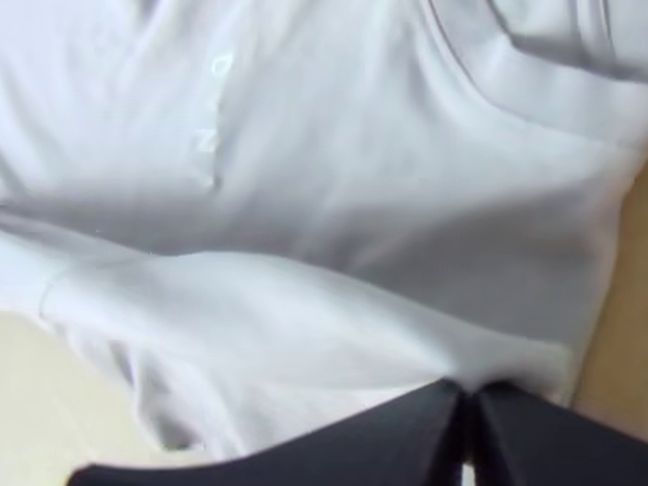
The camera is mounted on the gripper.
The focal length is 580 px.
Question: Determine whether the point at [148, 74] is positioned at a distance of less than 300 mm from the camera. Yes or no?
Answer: Yes.

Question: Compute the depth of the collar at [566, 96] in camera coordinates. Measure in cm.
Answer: About 15.7 cm.

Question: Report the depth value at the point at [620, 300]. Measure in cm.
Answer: About 16.1 cm.

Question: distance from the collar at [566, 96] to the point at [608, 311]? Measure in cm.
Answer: About 6.8 cm.

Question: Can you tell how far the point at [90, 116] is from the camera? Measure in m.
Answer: About 0.245 m.

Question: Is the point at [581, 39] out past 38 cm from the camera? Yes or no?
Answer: No.

